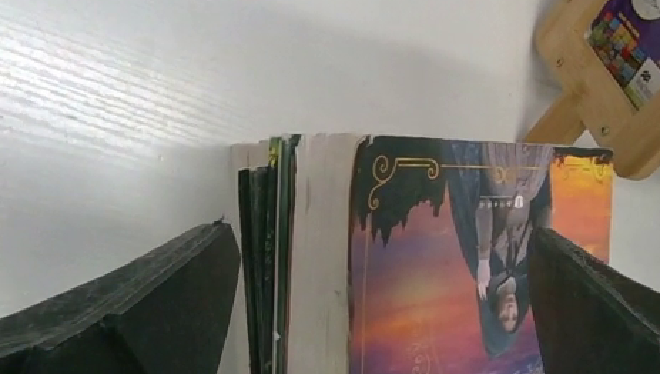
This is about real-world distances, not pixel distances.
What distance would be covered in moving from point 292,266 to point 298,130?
17.6 centimetres

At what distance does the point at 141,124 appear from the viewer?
34.2cm

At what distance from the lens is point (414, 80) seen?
15.95 inches

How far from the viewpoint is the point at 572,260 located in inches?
4.32

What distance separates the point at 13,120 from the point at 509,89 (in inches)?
12.22

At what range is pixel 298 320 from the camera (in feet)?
0.695

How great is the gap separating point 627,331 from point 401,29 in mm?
342

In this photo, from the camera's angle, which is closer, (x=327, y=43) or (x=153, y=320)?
(x=153, y=320)

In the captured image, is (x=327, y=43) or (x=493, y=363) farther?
(x=327, y=43)

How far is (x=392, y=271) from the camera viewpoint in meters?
0.202

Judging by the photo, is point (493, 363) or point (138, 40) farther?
point (138, 40)

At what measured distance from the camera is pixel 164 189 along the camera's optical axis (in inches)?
13.73

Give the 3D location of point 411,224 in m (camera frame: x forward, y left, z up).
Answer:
(0.204, -0.027, -0.012)

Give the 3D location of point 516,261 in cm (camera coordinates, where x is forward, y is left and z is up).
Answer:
(23.4, -7.3, -2.9)

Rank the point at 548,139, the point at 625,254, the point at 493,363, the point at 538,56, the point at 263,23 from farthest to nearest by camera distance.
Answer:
the point at 625,254 → the point at 538,56 → the point at 548,139 → the point at 263,23 → the point at 493,363

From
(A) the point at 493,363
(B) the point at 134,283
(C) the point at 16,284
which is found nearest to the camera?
(B) the point at 134,283

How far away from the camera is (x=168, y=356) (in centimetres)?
11.3

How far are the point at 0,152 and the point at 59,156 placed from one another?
0.025m

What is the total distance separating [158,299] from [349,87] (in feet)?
0.965

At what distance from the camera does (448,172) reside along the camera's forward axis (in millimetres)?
212

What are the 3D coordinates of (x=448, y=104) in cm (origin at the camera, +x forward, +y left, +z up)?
(41.7, -8.2, 5.6)

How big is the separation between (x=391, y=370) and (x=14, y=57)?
0.789 ft

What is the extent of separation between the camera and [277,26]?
36.7 centimetres
